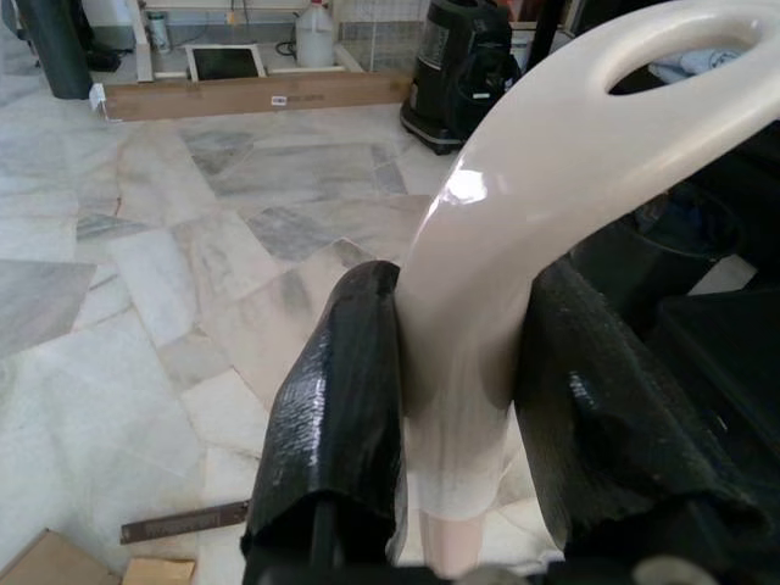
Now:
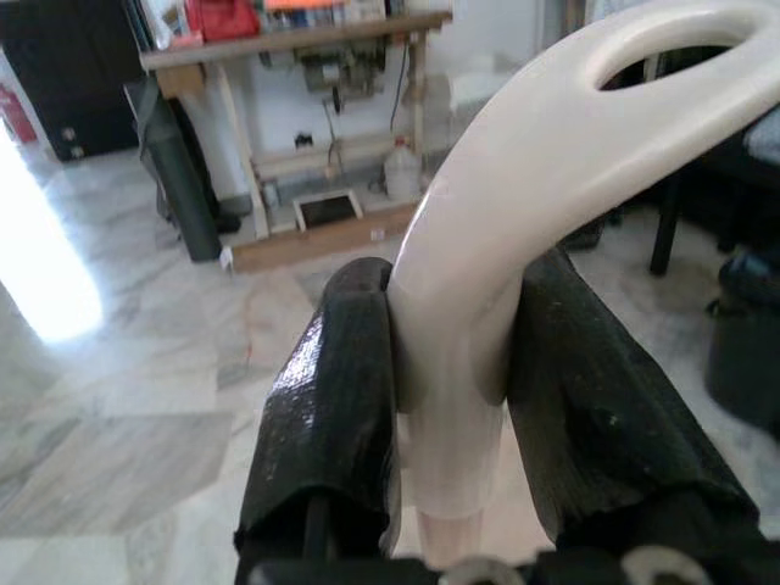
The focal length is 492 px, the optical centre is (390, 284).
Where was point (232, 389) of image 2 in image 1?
[94, 241]
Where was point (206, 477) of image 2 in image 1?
[57, 328]
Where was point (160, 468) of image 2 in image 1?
[0, 315]
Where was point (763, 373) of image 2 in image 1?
[610, 278]
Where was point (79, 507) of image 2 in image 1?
out of view
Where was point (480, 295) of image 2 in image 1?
moved
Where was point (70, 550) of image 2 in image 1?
out of view
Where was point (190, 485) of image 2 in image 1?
[37, 335]
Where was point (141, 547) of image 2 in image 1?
out of view
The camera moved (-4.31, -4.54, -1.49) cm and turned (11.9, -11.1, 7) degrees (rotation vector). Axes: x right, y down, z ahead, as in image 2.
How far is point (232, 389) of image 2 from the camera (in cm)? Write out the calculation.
Same point in image 1: (94, 241)
Lens distortion: small
Without the rotation = (94, 241) rotated by (-11.9, 11.1, -7) degrees = (213, 371)
Parallax in x = 213 - 232 = -19 px
Pixels from centre = 213 - 390 = -177 px
Depth = (focal length · move right - pixels from centre · move ahead) / parallax = (492 · (-4.31) - (-177) · (-1.49)) / (-19) = (-2120.52 - 263.73) / (-19) = -2384.25 / (-19) = 125.5 cm
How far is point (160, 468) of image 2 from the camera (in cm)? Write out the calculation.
Same point in image 1: (0, 315)
Lens distortion: small
Without the rotation = (0, 315) rotated by (-11.9, 11.1, -7) degrees = (136, 449)
Parallax in x = 136 - 160 = -24 px
Pixels from centre = 136 - 390 = -254 px
Depth = (focal length · move right - pixels from centre · move ahead) / parallax = (492 · (-4.31) - (-254) · (-1.49)) / (-24) = (-2120.52 - 378.46) / (-24) = -2498.98 / (-24) = 104.1 cm
